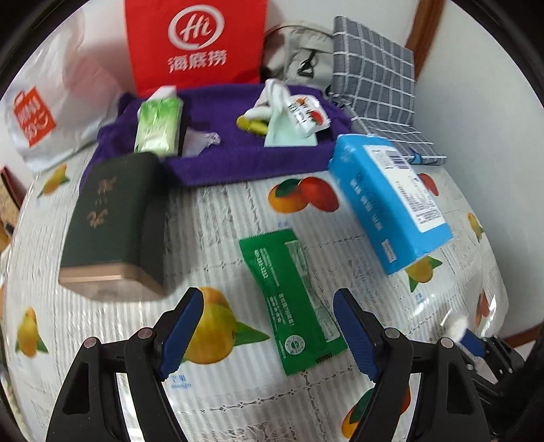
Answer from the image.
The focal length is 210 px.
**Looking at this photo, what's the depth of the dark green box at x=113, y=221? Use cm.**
roughly 11.7 cm

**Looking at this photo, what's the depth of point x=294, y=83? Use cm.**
roughly 32.1 cm

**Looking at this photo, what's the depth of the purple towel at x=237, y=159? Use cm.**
roughly 20.2 cm

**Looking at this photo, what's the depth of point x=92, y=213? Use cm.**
roughly 11.8 cm

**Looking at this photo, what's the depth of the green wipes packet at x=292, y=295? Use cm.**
roughly 16.7 cm

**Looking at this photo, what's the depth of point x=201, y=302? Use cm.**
roughly 10.4 cm

